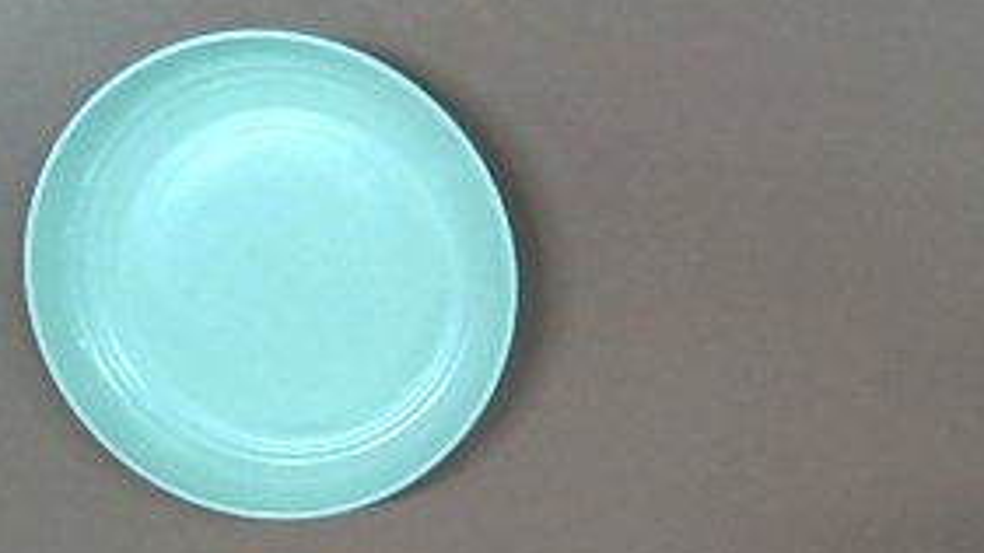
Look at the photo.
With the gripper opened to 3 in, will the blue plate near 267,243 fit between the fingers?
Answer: No
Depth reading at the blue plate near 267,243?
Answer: ~22.1 in
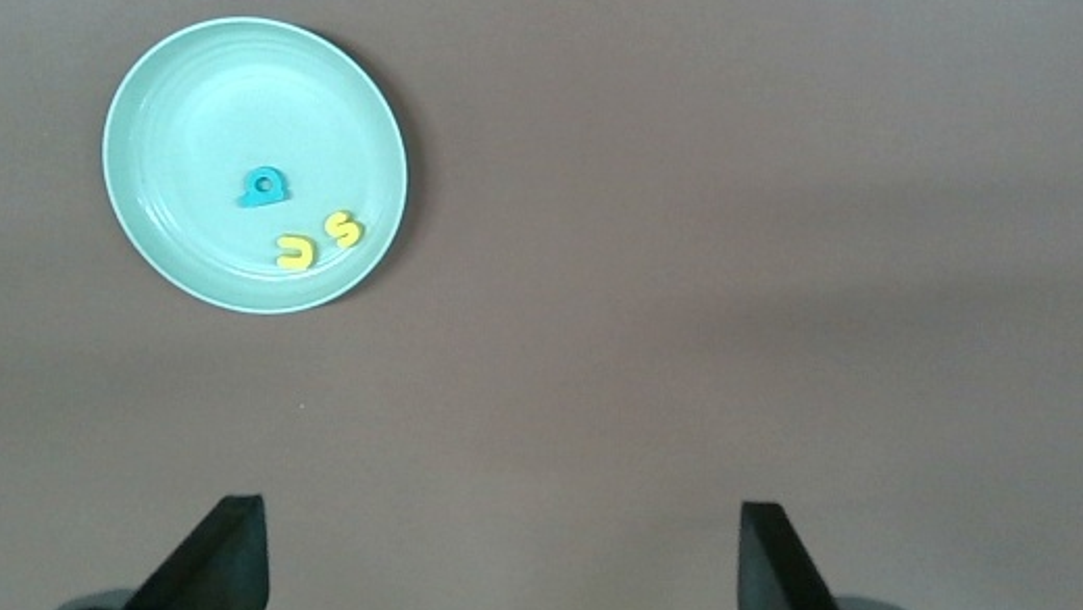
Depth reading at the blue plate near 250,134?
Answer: ~21.4 in
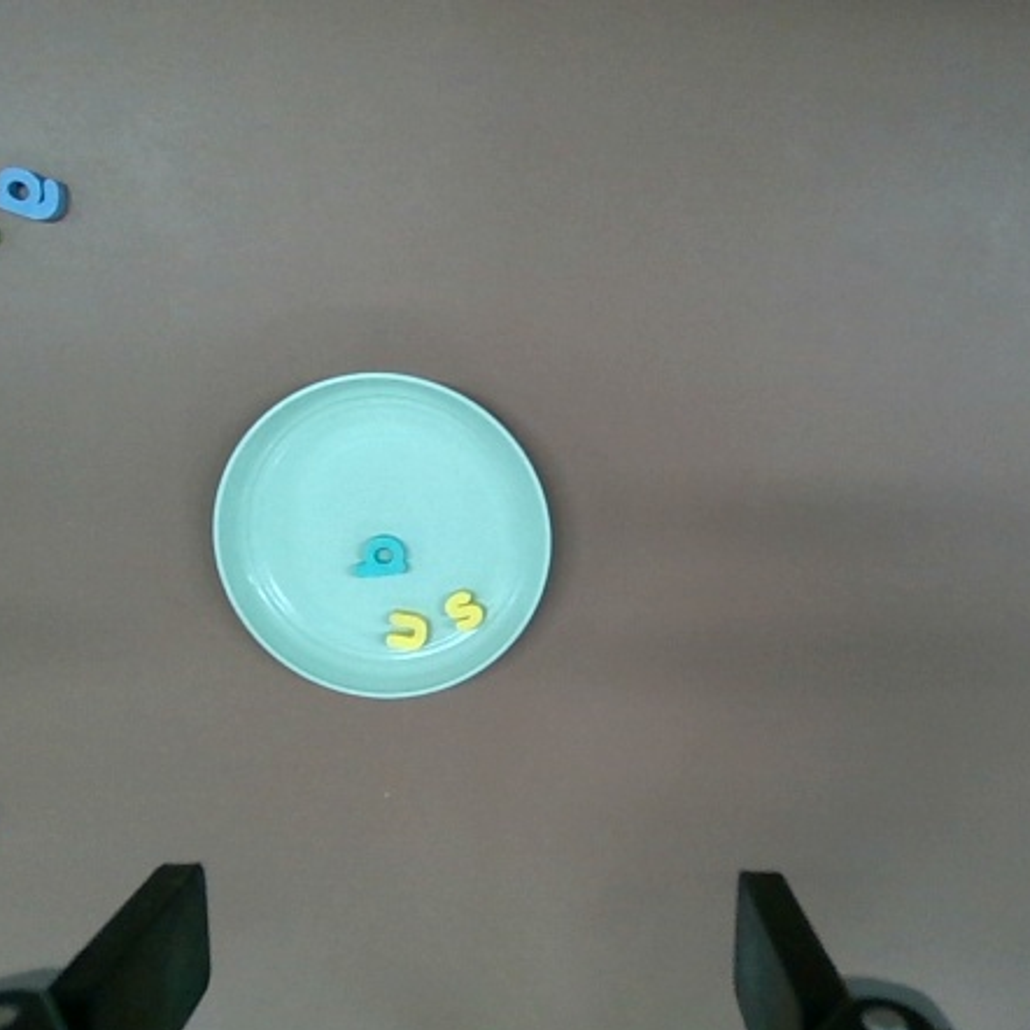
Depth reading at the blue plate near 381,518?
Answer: ~21.7 in
